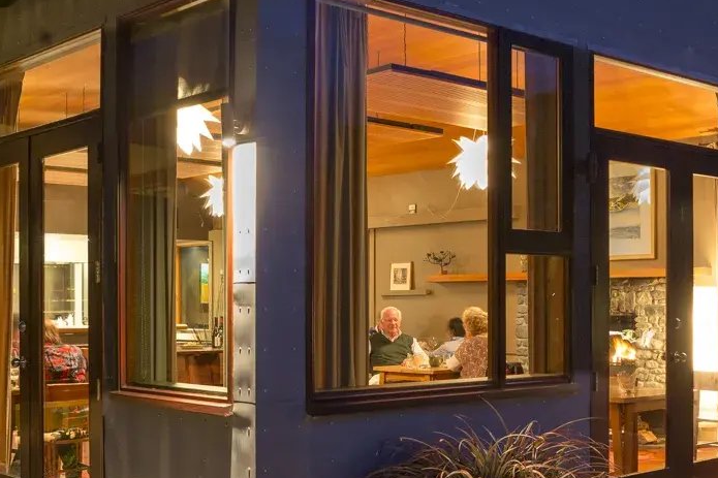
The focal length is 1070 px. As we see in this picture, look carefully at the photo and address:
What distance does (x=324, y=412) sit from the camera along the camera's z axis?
426 centimetres

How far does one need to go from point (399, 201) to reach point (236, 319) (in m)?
6.67

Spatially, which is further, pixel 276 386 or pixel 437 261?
pixel 437 261

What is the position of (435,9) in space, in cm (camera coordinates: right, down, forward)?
(35, -103, 478)

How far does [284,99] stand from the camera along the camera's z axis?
4289mm

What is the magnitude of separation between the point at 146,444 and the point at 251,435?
853mm

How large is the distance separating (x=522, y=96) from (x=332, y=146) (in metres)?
1.17

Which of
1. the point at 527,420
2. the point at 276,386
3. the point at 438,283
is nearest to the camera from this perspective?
the point at 276,386

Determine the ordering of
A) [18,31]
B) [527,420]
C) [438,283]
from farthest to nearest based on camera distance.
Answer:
[438,283]
[18,31]
[527,420]

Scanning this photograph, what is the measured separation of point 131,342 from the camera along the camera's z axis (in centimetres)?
501

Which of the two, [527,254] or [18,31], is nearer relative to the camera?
[527,254]

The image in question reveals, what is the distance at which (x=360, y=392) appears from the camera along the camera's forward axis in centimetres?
443

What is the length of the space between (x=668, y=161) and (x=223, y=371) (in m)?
2.85

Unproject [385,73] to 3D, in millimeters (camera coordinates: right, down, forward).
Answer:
(144, -846, 5494)

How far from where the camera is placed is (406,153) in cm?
1002

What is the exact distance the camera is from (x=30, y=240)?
19.0 feet

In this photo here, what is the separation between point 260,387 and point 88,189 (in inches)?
63.2

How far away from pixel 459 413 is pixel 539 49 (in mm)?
1829

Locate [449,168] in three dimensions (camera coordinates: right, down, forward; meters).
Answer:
(0.88, -0.68, 10.26)

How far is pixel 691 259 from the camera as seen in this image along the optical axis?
19.7 feet

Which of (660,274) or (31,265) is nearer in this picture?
(31,265)

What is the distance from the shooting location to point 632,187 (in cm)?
712

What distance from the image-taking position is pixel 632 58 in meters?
5.69
